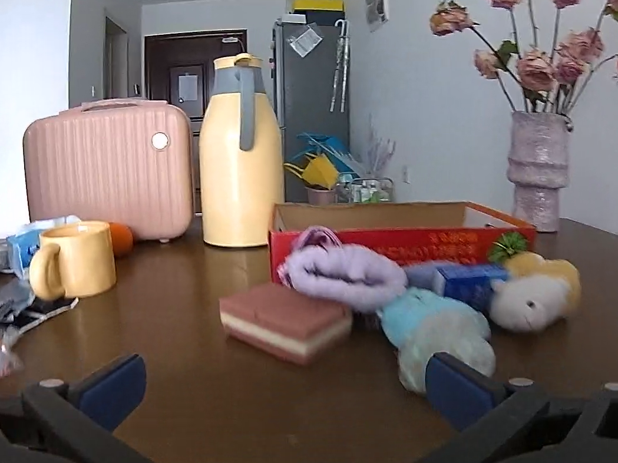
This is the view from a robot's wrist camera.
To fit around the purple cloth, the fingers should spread 5.2 cm.
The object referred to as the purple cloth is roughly 9.7 cm long.
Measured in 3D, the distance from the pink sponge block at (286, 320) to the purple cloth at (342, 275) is 6.2 cm.
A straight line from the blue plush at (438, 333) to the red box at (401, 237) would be 20.5 cm long.
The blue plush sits 27.9 cm from the camera.
